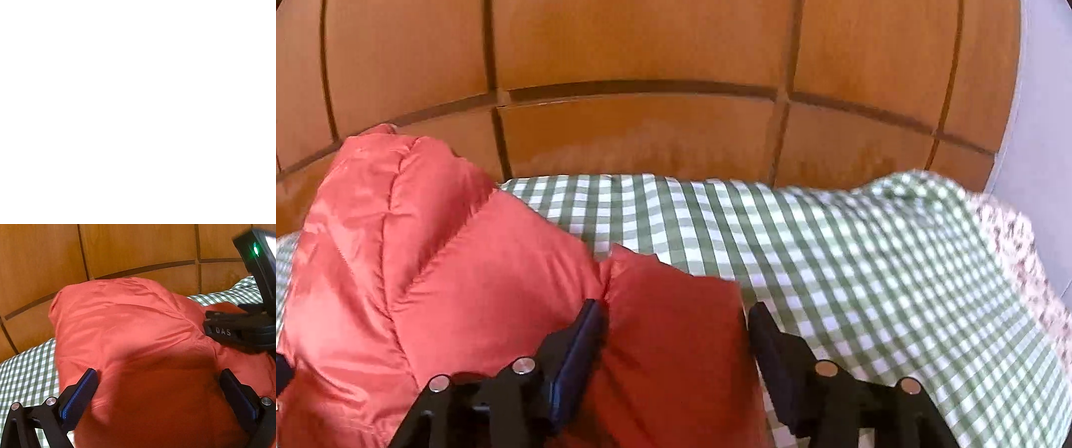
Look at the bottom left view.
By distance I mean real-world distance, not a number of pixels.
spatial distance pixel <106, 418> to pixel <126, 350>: 5.6 cm
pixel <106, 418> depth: 9.4 cm
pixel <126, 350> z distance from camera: 11.9 cm
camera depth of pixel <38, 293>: 36.7 cm
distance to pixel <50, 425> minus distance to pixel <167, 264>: -39.9 cm
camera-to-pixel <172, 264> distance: 45.4 cm
